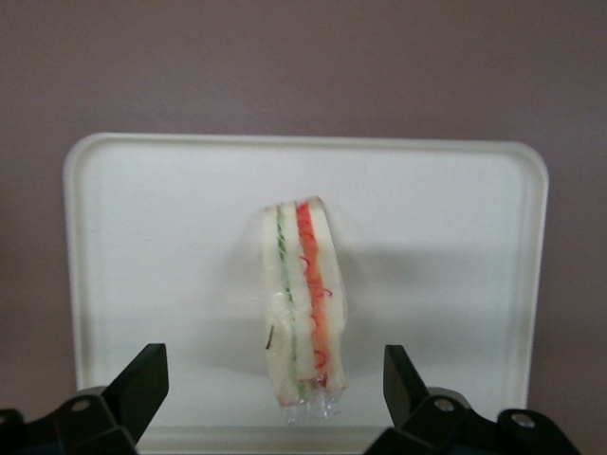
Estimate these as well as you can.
**What planar move lines the claw up with the cream tray located at 143,237, no forward motion? A rough figure will do.**
Left: 12 cm and up: 3 cm.

**How far must I push the gripper forward so the fingertips line up with the sandwich located at 303,303? A rough figure will do.**
Roughly 7 cm.

**In the direction the fingers point, how far is the cream tray located at 143,237 ahead of the jaws? A rough figure will do.**
Roughly 14 cm.

